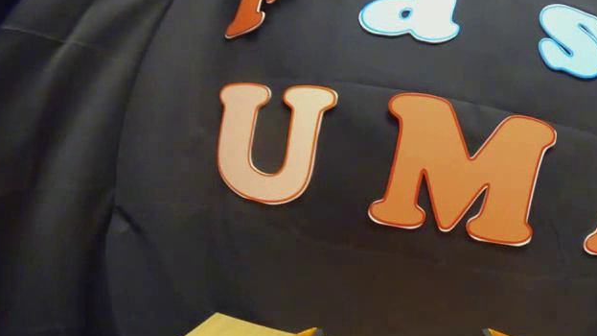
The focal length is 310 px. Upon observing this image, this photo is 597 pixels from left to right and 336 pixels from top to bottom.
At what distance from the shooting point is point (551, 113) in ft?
1.641

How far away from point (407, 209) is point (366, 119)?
24.7 centimetres

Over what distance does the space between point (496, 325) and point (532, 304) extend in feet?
0.362

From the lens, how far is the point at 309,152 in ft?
2.340

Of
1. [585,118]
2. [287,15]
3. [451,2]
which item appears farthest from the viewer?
[287,15]

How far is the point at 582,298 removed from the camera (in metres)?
0.448

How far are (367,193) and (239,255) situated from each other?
0.404 meters

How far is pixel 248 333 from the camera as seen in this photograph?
70.8 centimetres

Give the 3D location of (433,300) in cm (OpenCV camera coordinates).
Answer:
(31.0, 36.5, 62.4)

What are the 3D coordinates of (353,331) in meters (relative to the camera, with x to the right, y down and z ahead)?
(0.114, 0.483, 0.692)

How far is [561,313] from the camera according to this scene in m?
0.469

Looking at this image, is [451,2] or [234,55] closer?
[451,2]

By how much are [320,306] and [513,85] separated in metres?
0.777

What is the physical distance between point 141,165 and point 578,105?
3.688 ft

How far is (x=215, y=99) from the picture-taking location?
809 millimetres

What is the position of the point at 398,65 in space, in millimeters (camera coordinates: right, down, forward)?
(205, -266, 632)

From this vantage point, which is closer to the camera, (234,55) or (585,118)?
(585,118)

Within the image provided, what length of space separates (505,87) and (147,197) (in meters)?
0.953

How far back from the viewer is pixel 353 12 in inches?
26.34

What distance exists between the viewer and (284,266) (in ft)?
2.499

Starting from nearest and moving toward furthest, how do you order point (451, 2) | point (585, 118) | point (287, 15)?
point (585, 118) < point (451, 2) < point (287, 15)

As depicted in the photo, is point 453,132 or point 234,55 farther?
point 234,55

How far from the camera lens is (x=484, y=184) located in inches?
22.09
